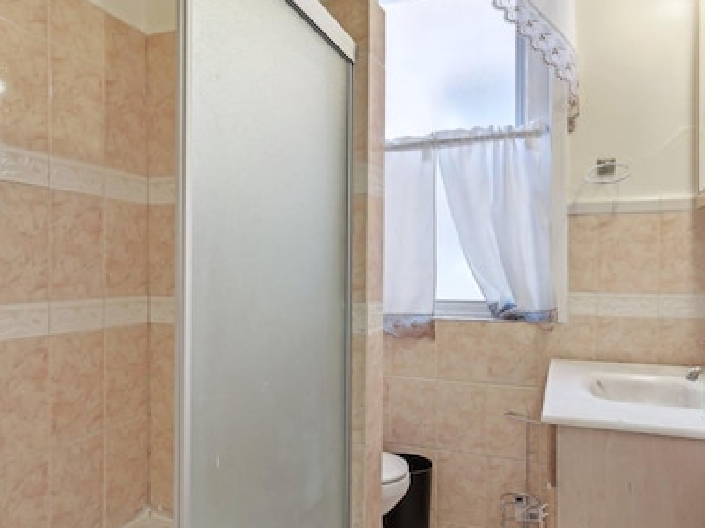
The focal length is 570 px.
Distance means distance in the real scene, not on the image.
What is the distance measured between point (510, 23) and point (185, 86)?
1992mm

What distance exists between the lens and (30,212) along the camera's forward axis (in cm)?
130

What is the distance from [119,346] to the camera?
63.5 inches

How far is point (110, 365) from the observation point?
157cm

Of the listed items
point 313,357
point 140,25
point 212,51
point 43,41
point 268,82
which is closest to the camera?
point 212,51

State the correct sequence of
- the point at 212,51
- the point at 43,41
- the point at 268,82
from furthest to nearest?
1. the point at 43,41
2. the point at 268,82
3. the point at 212,51

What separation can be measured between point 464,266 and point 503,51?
93cm

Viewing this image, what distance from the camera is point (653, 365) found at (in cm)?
224

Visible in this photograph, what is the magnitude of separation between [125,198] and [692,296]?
2022 millimetres

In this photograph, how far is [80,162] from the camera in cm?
146

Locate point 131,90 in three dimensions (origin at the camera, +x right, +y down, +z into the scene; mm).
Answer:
(-670, -525, 1651)

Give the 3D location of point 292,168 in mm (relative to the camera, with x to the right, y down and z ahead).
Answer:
(-112, -175, 1032)

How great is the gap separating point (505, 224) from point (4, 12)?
6.13ft

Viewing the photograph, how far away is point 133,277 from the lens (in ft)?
5.48

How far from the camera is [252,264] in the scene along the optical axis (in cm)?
88

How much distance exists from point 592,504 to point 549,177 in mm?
1271

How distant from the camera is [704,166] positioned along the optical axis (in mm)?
2091

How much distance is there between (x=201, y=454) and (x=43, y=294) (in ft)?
2.77

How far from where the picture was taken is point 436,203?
2521 millimetres

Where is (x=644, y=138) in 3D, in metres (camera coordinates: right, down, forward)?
(1.10, -0.48, 2.31)

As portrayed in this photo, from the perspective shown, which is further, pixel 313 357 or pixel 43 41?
pixel 43 41

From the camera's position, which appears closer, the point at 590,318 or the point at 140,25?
the point at 140,25

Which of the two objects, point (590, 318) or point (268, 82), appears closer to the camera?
point (268, 82)
